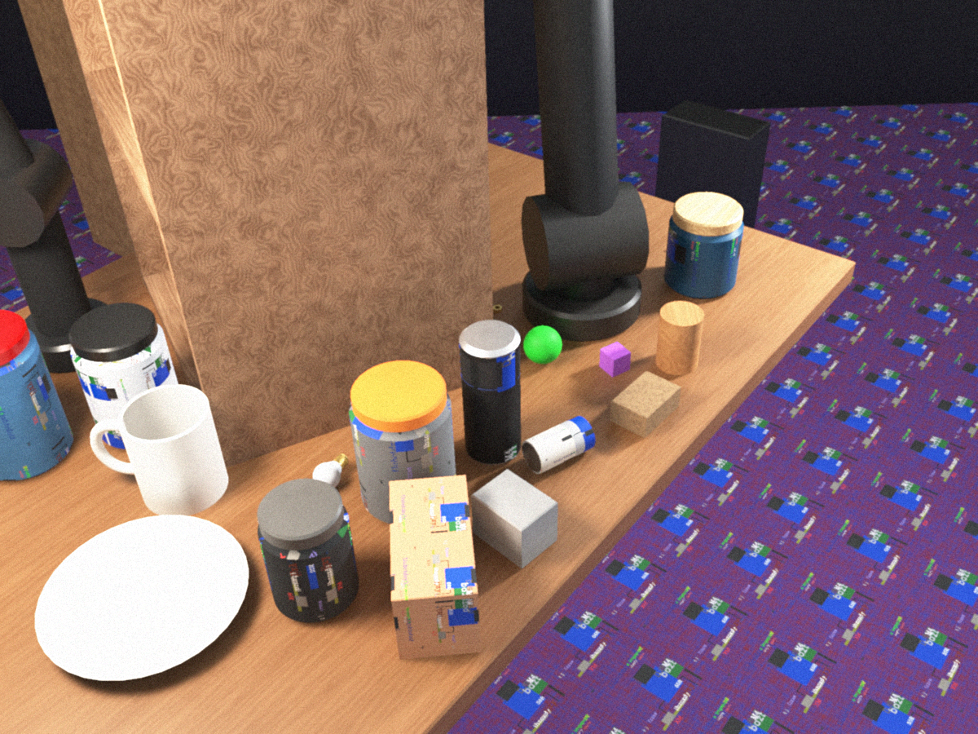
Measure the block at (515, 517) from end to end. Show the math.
True size ≈ 7.8 cm
Edges: (478, 490), (551, 544)
Apparent size = √((551 − 478)² + (544 − 490)²) = 91 px
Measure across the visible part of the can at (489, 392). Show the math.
True size ≈ 5.1 cm
Edges: (462, 393), (520, 391)
Apparent size = √((520 − 462)² + (393 − 391)²) = 58 px
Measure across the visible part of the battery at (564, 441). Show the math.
True size ≈ 6.9 cm
Edges: (525, 460), (592, 428)
Apparent size = √((592 − 525)² + (460 − 428)²) = 74 px
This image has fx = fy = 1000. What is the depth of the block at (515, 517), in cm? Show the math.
Depth = focal length × true size / apparent size = 1000 × 7.8 / 91 = 85.7 cm
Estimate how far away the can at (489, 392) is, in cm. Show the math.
Depth = focal length × true size / apparent size = 1000 × 5.1 / 58 = 87.9 cm
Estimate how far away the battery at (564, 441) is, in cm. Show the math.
Depth = focal length × true size / apparent size = 1000 × 6.9 / 74 = 93.2 cm
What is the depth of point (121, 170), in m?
1.095
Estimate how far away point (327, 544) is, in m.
0.751
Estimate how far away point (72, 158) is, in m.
2.802
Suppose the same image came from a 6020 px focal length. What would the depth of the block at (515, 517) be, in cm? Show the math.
Depth = focal length × true size / apparent size = 6020 × 7.8 / 91 = 516.0 cm
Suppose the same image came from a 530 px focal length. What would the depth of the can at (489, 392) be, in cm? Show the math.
Depth = focal length × true size / apparent size = 530 × 5.1 / 58 = 46.6 cm
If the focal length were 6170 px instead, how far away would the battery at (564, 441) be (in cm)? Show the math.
Depth = focal length × true size / apparent size = 6170 × 6.9 / 74 = 575.3 cm
